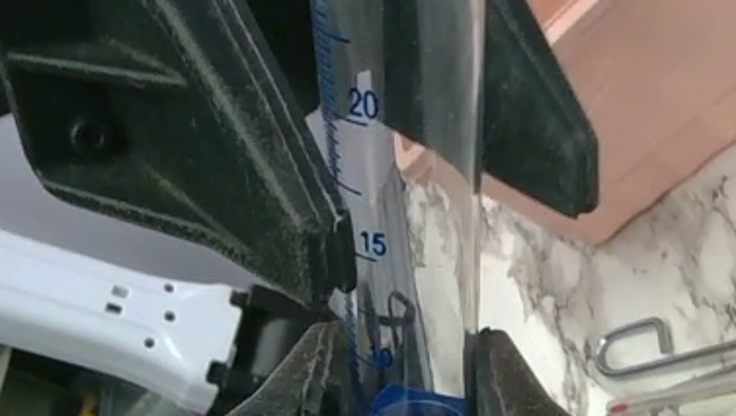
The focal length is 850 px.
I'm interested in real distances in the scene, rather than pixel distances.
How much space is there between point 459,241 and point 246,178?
0.031m

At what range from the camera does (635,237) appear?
0.487m

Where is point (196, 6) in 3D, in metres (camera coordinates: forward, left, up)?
(0.118, 0.023, 0.027)

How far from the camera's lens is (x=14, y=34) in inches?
5.86

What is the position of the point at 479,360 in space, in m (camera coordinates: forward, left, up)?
(0.120, -0.016, -0.022)

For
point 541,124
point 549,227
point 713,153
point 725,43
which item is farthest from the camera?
point 549,227

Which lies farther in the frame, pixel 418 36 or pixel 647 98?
pixel 647 98

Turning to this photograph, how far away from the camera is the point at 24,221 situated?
795 millimetres

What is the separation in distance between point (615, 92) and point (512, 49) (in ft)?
1.011

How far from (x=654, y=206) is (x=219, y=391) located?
27.0cm

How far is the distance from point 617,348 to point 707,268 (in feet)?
0.216

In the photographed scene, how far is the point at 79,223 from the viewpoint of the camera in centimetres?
80.7

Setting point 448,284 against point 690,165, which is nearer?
point 448,284

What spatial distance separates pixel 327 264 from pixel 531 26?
1.96 inches

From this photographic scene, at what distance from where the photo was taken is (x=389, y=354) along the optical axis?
0.116 meters

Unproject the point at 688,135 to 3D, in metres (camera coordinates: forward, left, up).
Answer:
(0.445, -0.173, 0.039)

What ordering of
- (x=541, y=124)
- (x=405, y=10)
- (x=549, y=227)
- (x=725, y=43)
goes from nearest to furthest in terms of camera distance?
(x=405, y=10)
(x=541, y=124)
(x=725, y=43)
(x=549, y=227)

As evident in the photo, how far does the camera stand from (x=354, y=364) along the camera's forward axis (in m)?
0.122

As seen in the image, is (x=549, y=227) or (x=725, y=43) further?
(x=549, y=227)

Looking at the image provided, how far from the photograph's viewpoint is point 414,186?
0.106 metres

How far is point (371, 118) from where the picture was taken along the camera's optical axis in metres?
0.103

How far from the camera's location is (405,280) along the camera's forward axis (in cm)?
11.1
